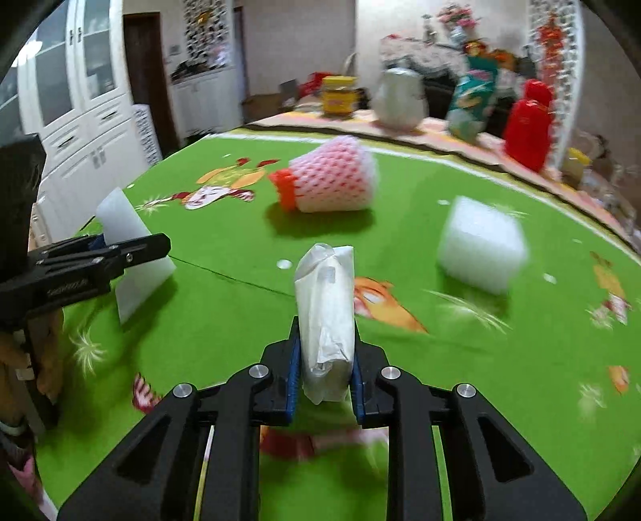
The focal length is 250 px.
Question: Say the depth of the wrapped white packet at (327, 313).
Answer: 9.2 cm.

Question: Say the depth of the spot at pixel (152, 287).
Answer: 16.3 cm.

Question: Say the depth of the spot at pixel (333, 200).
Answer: 21.9 cm.

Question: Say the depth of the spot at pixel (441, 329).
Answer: 15.7 cm.

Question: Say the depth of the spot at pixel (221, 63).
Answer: 207.0 cm.

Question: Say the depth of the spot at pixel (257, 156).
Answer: 36.0 cm.

